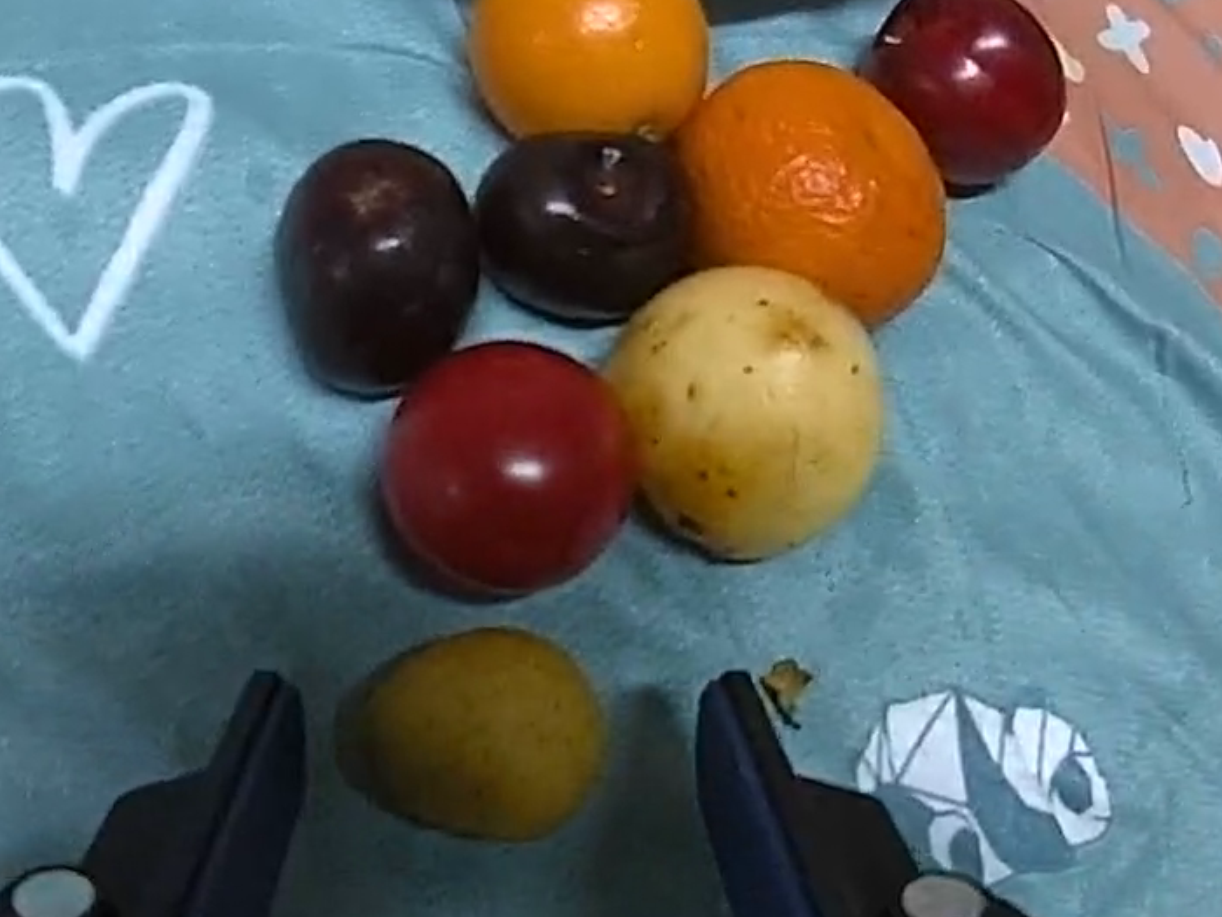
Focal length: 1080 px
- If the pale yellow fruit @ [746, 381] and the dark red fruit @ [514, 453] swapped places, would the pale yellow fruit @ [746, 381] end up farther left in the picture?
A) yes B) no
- A
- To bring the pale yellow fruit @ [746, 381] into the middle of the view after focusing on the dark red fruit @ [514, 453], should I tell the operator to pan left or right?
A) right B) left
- A
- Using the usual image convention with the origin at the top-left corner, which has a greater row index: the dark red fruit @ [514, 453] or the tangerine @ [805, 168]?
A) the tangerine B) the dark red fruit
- B
